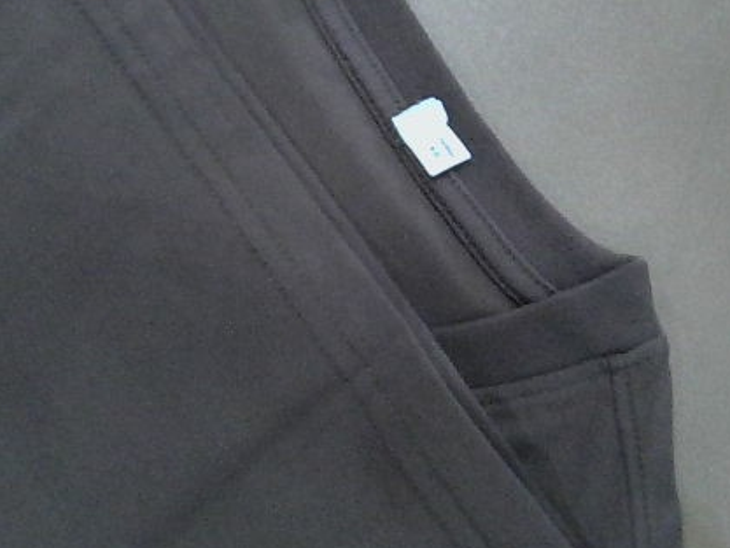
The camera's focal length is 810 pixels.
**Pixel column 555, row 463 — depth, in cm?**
19.2cm

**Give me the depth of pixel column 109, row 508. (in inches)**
7.8in

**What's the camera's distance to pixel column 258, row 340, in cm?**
20.2cm

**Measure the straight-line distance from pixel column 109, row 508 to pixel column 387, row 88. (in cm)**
12.7cm

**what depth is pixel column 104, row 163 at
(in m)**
0.214m

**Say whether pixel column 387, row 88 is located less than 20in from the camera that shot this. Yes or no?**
Yes

